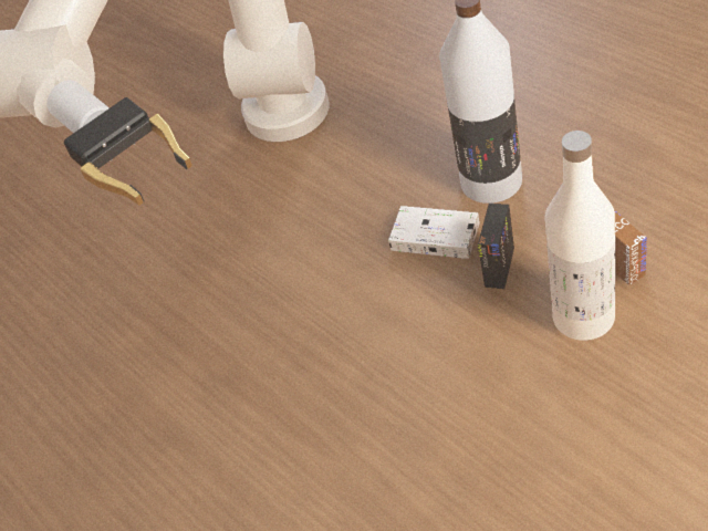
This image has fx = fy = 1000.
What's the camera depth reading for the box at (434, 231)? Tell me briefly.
1.37m.
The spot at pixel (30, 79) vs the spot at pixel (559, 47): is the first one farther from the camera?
No.
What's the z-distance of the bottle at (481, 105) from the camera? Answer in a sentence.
Its depth is about 1.27m.
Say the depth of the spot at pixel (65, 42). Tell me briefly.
Close to 1.21m.
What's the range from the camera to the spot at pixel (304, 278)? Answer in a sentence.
It's about 1.39m away.
